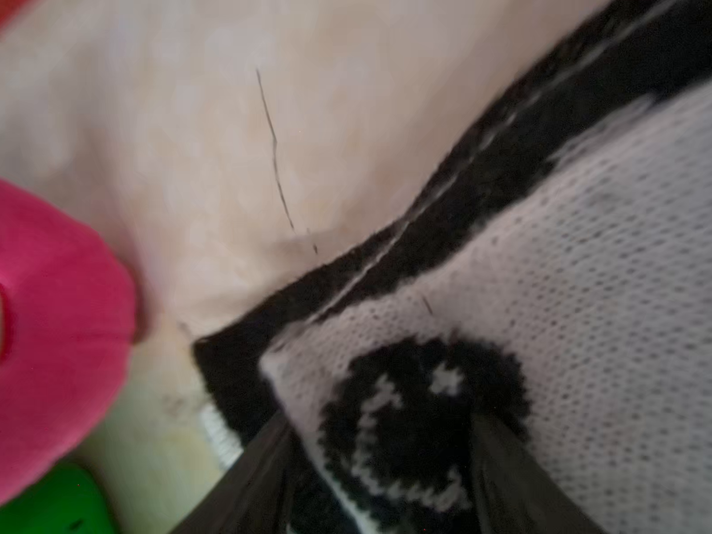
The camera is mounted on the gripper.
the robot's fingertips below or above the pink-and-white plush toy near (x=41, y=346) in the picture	below
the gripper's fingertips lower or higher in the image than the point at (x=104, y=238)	lower
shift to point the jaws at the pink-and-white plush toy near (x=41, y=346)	left 13.2 cm, up 0.9 cm
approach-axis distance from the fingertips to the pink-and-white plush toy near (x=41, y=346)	2.7 cm
